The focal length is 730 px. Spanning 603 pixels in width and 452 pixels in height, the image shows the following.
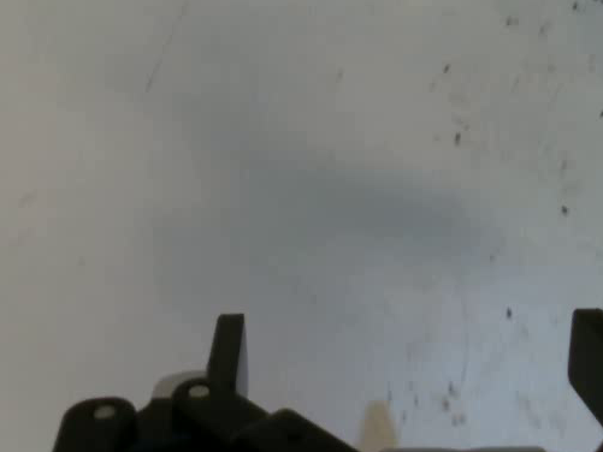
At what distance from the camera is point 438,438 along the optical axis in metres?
0.310

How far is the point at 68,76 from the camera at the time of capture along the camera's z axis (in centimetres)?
36.2

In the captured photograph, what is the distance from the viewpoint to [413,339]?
0.322 metres

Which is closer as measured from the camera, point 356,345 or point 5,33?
point 356,345

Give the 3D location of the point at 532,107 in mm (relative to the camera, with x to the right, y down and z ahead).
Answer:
(111, -57, 356)

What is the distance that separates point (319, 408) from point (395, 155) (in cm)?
12.3

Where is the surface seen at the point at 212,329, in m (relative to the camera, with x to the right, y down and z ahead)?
(-0.040, 0.046, 0.323)

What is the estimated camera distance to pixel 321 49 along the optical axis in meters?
0.366

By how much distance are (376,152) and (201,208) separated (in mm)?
88

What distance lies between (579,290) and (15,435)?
25.2 centimetres

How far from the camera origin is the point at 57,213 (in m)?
0.340

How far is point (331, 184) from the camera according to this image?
0.344 metres

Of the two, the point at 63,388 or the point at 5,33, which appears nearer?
the point at 63,388

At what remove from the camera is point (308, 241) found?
33.6cm

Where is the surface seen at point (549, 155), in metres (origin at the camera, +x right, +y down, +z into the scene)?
(0.116, -0.033, 0.348)

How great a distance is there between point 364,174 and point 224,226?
0.070 meters

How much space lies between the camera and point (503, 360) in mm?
319

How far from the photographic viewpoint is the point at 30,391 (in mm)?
315

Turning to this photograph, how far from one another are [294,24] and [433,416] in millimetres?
202

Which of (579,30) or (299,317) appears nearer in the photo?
(299,317)

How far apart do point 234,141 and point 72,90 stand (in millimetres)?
87
